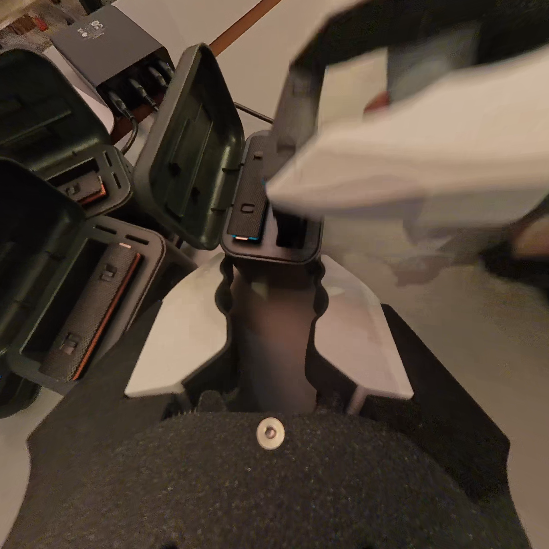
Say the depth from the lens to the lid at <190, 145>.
10 centimetres.
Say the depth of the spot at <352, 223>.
16 centimetres.
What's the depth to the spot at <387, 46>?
8 centimetres.
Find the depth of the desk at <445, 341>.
13 centimetres.
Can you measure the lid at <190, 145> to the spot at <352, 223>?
11 centimetres.
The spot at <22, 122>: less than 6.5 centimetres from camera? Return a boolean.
False
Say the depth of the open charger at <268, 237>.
10 centimetres.
